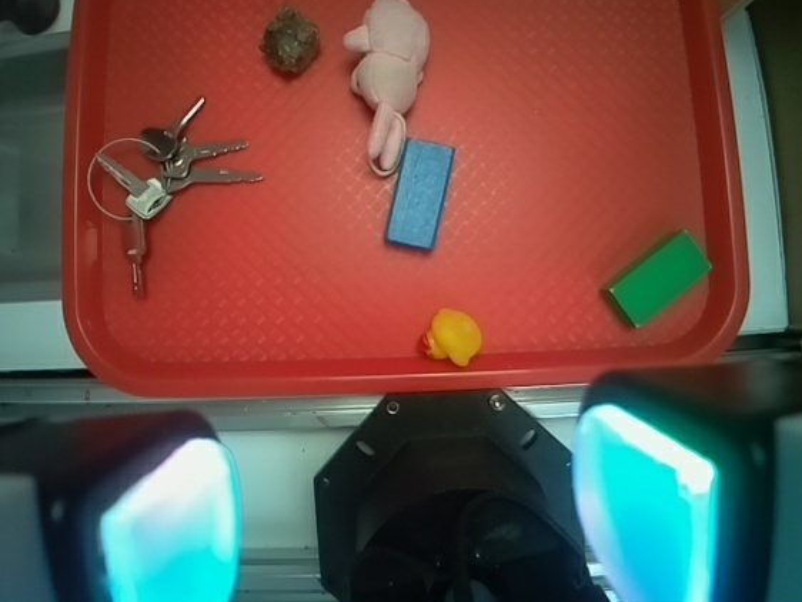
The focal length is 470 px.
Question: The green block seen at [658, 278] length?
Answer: 0.065 metres

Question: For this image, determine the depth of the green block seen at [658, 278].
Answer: 0.272 metres

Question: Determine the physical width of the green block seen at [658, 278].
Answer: 0.032 metres

